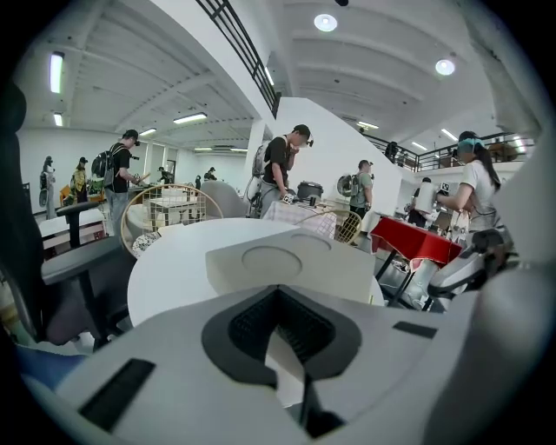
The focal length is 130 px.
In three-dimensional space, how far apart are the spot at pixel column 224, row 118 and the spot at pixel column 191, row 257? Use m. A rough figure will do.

4.4

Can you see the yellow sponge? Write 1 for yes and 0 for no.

0

